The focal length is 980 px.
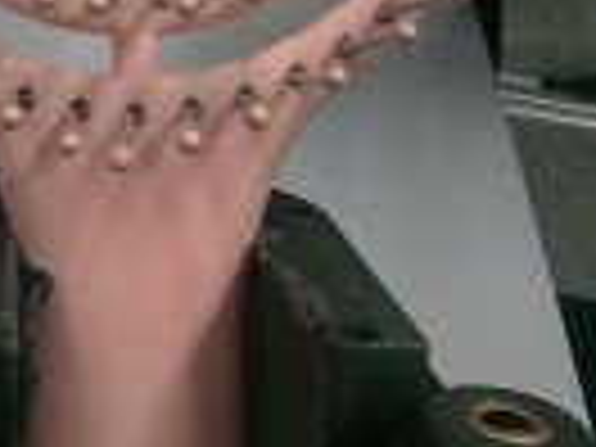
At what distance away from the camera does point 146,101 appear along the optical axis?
0.273 feet

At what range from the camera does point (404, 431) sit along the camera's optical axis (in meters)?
0.079

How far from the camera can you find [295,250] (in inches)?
3.69

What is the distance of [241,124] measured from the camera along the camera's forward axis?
0.088 metres

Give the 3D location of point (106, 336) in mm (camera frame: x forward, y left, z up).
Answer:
(88, 17, -10)

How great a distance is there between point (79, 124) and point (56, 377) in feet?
0.078

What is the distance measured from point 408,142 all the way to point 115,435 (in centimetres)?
24.4

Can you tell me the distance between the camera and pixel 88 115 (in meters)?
0.083

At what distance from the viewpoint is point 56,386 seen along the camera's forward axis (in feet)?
0.290

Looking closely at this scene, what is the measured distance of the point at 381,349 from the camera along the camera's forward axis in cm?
7.7

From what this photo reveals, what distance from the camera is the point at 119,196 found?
0.086 m

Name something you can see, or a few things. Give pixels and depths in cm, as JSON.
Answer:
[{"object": "brush handle", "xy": [133, 408], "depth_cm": 8.8}]

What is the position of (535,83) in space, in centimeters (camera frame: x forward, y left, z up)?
(150.1, -31.7, 19.7)
